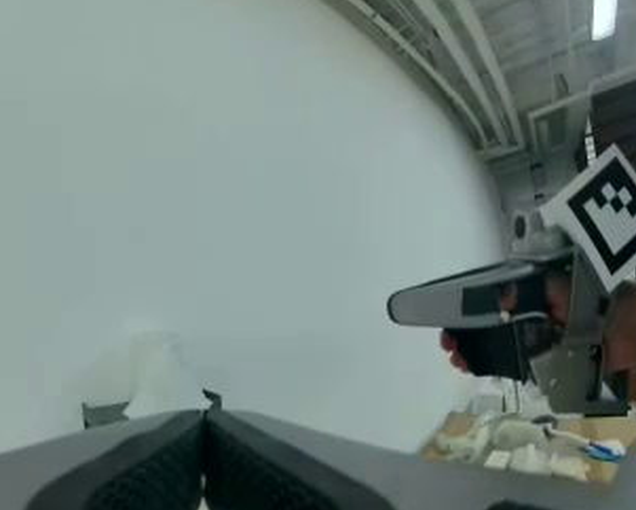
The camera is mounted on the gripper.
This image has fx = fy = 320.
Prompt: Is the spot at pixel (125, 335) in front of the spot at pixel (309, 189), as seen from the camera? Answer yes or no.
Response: yes

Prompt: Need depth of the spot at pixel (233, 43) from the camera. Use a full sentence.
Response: The camera's distance to the spot at pixel (233, 43) comes out to 67.5 centimeters.

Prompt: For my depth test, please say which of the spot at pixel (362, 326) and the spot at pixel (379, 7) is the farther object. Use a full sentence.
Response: Between the spot at pixel (362, 326) and the spot at pixel (379, 7), the more distant from the lens is the spot at pixel (379, 7).

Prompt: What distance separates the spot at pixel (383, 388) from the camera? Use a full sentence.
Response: The camera is separated from the spot at pixel (383, 388) by 88.2 centimeters.

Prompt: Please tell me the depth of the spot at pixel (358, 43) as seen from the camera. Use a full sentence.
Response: From where the picture was taken, the spot at pixel (358, 43) is about 131.3 centimeters away.

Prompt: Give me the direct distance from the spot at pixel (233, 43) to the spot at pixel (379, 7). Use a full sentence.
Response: distance from the spot at pixel (233, 43) to the spot at pixel (379, 7) is roughly 119.2 centimeters

